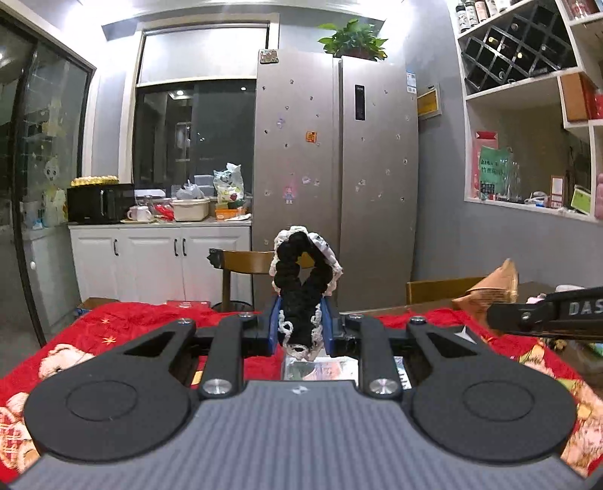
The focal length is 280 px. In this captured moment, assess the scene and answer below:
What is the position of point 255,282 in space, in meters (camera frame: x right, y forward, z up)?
(-0.250, 1.497, -0.243)

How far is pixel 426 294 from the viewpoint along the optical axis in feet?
2.473

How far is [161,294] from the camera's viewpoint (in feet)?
5.710

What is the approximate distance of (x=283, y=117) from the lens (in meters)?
1.337

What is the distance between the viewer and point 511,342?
0.406 metres

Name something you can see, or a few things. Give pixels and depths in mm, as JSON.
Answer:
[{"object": "red bear-print cloth", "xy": [124, 320], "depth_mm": 483}, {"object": "microwave", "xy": [100, 204], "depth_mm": 1561}, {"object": "steel fridge", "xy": [335, 170], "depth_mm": 1435}]

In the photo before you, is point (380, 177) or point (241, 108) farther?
point (241, 108)

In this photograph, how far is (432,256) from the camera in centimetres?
151.4

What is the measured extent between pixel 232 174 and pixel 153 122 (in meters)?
0.923

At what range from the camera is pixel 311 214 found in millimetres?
1454

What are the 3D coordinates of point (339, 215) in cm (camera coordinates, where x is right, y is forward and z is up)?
(19.9, 148.2, 11.8)

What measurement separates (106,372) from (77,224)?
216.9 centimetres

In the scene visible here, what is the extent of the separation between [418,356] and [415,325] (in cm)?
1.8

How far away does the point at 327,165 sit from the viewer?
1423mm

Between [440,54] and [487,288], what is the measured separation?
171.7 cm

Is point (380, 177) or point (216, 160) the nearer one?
point (380, 177)

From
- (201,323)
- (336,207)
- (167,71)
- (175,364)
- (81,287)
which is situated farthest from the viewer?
(167,71)

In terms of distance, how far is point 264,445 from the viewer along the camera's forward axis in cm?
4.2
